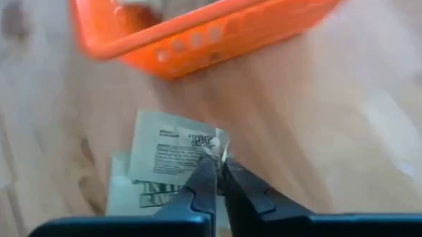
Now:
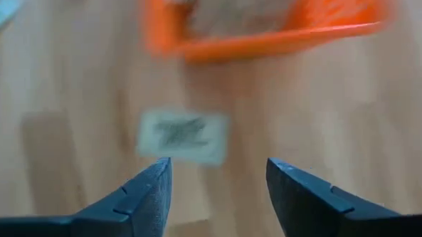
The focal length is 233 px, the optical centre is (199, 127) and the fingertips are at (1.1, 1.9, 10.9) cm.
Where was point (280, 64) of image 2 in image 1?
[285, 53]
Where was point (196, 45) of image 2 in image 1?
[138, 32]
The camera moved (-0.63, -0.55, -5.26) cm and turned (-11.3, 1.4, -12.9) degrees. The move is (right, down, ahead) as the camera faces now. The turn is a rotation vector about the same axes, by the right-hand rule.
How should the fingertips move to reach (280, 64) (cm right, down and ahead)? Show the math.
In image 1: (285, 53)
Lens distortion: small
Corrected for the turn = (285, 53) rotated by (11.3, -1.4, 12.9) degrees = (306, 23)
Parallax in y = 23 - 64 = -41 px
Pixels from centre = 23 - 127 = -104 px
Depth = (focal length * move down - pixels from centre * move ahead) / parallax = (233 * (-0.55) - (-104) * (-5.26)) / (-41) = (-128.15 - 547.04) / (-41) = -675.19 / (-41) = 16.5 cm
Right of the camera = (x - centre x) * depth / focal length = (280 - 199) * 16.5 / 233 = 5.7 cm
Down from the camera = (y - centre y) * depth / focal length = (64 - 127) * 16.5 / 233 = -4.5 cm
From the fingertips = (right, down, depth) - fingertips = (5.7, -4.5, 16.5) - (1.1, 1.9, 10.9) = (4.6, -6.4, 5.6) cm
Between the fingers? no
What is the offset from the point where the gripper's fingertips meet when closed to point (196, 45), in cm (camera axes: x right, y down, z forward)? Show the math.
In image 1: (138, 32)
Lens distortion: small
Corrected for the turn = (138, 32) rotated by (11.3, -1.4, 12.9) degrees = (156, -42)
Parallax in y = -42 - 45 = -87 px
Pixels from centre = -42 - 127 = -169 px
Depth = (focal length * move down - pixels from centre * move ahead) / parallax = (233 * (-0.55) - (-169) * (-5.26)) / (-87) = (-128.15 - 888.94) / (-87) = -1017.09 / (-87) = 11.7 cm
Right of the camera = (x - centre x) * depth / focal length = (196 - 199) * 11.7 / 233 = -0.2 cm
Down from the camera = (y - centre y) * depth / focal length = (45 - 127) * 11.7 / 233 = -4.1 cm
From the fingertips = (right, down, depth) - fingertips = (-0.2, -4.1, 11.7) - (1.1, 1.9, 10.9) = (-1.3, -6.0, 0.8) cm
Between the fingers? no
